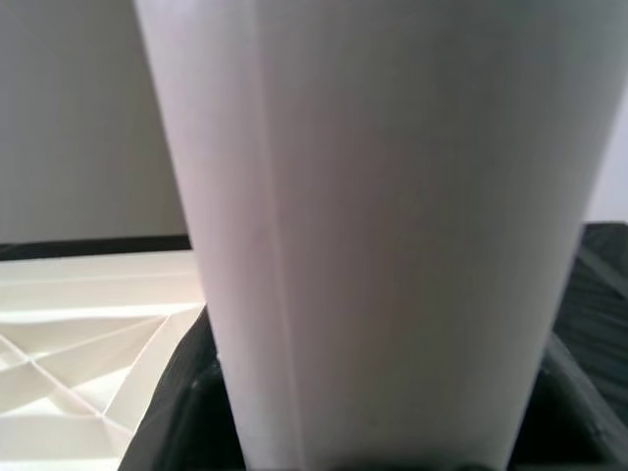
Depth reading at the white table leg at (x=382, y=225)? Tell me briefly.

Depth: 4.5 centimeters.

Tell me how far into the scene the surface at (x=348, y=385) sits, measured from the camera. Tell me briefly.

Roughly 5.6 centimeters.

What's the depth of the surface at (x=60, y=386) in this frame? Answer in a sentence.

The depth is 23.2 centimeters.

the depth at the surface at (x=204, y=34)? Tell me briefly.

About 4.2 centimeters.

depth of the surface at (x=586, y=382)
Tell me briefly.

Roughly 6.2 centimeters.

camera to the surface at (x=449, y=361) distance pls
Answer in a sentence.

That's 5.4 centimeters.

